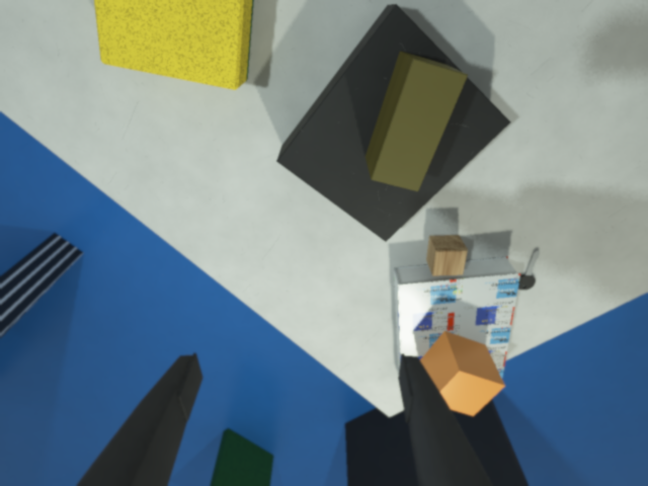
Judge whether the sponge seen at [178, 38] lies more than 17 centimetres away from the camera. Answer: Yes.
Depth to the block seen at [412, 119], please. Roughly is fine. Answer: About 23 centimetres from the camera.
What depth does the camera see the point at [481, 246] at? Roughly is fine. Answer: It's about 38 centimetres away.
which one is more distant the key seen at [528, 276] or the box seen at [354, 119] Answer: That's the key.
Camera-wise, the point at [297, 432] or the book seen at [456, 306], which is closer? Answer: That would be the book seen at [456, 306].
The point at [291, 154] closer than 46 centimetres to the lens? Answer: Yes.
